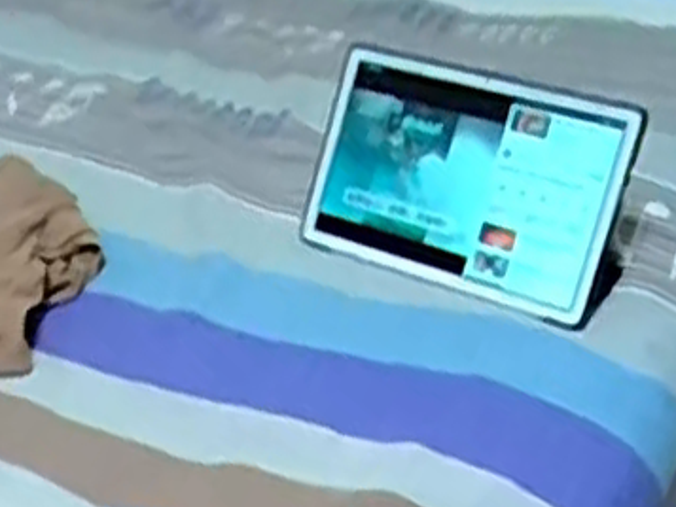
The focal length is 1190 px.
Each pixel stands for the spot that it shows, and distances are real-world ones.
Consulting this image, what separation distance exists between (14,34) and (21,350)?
0.59 meters

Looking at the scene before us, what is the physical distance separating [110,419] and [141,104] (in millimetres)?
414

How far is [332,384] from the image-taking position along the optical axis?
2.916 feet

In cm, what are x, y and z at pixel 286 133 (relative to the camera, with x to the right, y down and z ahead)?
(-4.6, -10.7, 107.6)

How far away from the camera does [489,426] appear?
2.776ft

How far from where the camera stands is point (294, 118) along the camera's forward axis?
43.37 inches

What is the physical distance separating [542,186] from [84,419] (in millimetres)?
365

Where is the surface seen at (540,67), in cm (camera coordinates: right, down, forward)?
(19.1, -17.6, 114.0)

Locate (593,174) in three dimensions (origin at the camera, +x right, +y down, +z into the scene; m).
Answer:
(0.180, -0.055, 0.845)

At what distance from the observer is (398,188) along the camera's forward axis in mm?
927

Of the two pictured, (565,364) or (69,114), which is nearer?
(565,364)

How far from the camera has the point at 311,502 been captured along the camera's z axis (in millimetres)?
739

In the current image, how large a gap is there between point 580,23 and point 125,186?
0.51 meters

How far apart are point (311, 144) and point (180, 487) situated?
36.5 cm

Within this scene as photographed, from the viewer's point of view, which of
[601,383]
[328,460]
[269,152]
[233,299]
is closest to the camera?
[328,460]

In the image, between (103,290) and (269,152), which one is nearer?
(103,290)

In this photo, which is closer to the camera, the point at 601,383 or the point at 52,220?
the point at 601,383

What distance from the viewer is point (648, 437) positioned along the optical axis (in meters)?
0.81

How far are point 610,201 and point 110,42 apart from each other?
671 mm

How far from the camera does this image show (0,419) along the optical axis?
84.2cm

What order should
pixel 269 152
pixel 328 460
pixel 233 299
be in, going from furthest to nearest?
pixel 269 152, pixel 233 299, pixel 328 460

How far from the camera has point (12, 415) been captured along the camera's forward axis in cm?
84.2

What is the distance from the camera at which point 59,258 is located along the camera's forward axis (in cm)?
94.4
